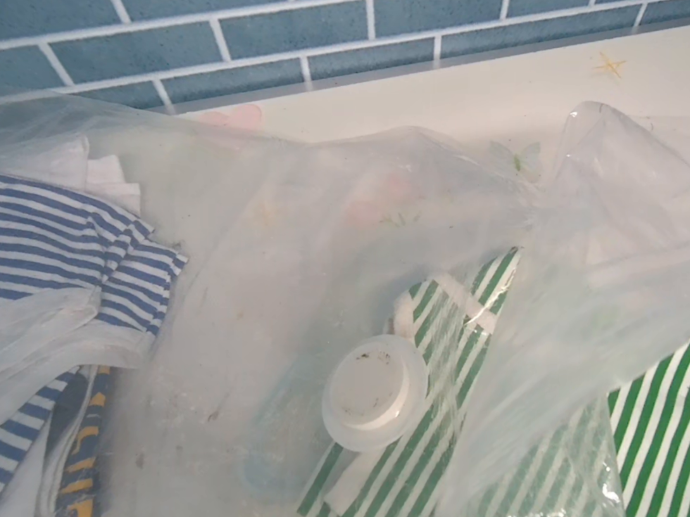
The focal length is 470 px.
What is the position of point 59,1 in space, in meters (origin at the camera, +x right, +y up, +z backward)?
(-0.183, 0.160, -0.356)

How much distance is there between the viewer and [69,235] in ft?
1.152

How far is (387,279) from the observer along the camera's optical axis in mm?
306

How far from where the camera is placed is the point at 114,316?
319mm

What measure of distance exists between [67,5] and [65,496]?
0.289 meters

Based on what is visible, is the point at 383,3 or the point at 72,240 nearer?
the point at 72,240

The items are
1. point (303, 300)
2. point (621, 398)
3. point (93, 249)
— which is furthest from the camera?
point (93, 249)

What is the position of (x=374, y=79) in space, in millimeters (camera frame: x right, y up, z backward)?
(30, 148, -419)

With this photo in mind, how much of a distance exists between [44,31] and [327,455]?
0.331 m

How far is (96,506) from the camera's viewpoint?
0.875ft

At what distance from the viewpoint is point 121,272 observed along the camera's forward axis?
1.099ft

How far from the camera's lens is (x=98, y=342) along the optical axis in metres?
0.312

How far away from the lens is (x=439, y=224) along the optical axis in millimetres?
323

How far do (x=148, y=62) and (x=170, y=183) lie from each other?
9.7 cm

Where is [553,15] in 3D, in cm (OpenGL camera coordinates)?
(19.6, 21.3, -41.4)

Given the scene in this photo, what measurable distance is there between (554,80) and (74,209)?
378 mm

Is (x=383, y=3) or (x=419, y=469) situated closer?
(x=419, y=469)

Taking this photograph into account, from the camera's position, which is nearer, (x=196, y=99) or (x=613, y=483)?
(x=613, y=483)

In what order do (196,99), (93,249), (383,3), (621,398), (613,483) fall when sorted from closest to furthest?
1. (613,483)
2. (621,398)
3. (93,249)
4. (383,3)
5. (196,99)

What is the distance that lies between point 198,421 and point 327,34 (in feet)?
0.950

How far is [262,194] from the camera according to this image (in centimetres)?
35.7

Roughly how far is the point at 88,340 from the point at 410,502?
20.8 centimetres

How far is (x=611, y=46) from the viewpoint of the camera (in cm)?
39.8
